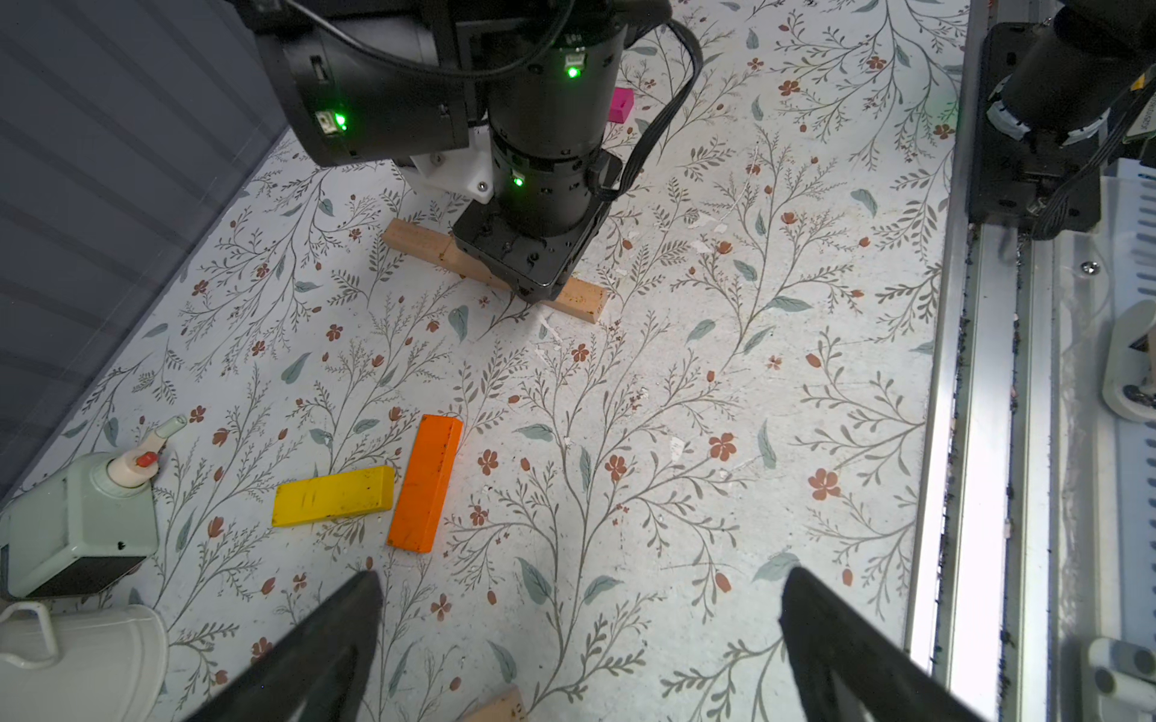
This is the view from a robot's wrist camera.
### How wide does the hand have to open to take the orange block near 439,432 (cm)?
3.2 cm

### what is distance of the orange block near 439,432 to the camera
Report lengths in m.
0.303 m

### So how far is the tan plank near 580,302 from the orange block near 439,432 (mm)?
142 mm

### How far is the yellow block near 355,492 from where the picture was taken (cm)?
29.8 cm

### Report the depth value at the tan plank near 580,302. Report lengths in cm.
32.2 cm

